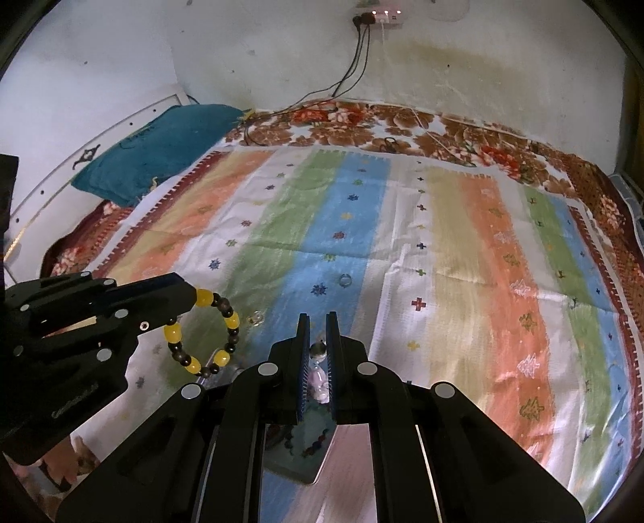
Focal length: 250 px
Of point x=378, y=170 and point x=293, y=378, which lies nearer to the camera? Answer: point x=293, y=378
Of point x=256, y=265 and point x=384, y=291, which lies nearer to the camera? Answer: point x=384, y=291
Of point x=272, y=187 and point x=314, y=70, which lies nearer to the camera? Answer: point x=272, y=187
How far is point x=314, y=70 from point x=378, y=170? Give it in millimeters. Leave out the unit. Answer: 563
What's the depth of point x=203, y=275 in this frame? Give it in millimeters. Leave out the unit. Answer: 383
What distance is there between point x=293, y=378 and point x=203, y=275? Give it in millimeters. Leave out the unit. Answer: 362
